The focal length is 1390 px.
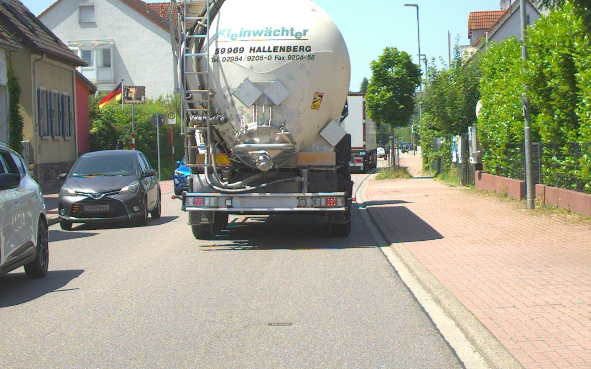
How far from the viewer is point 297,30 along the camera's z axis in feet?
63.1

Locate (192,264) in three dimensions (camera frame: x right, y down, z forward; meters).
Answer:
(-1.31, 1.00, 17.64)

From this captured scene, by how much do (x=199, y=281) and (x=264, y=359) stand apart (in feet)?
18.4

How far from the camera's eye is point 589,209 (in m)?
23.4

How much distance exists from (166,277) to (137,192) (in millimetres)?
11527

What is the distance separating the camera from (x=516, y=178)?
3344 cm

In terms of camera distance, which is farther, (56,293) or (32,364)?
(56,293)

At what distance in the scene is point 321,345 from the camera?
10.3 meters

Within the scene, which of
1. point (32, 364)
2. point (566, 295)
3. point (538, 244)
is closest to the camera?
point (32, 364)

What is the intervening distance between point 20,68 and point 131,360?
33.0 m

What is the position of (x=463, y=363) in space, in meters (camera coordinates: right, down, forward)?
(1.15, 1.22, 9.48)

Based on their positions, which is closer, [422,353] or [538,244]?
[422,353]

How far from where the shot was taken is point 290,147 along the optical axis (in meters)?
18.8

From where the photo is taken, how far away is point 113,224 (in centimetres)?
2721

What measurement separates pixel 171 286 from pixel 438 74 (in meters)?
34.8

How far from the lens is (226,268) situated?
55.9 feet

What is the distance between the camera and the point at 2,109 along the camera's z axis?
4079cm

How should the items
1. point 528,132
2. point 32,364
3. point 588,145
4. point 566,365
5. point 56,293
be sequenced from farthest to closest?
point 528,132 > point 588,145 > point 56,293 > point 32,364 > point 566,365

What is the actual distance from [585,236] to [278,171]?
4.97 m

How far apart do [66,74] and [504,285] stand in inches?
1488

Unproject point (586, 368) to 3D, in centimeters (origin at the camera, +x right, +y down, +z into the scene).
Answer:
(185, 116, 880)

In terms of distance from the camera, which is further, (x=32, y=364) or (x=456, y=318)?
(x=456, y=318)

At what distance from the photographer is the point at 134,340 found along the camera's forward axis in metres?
10.7
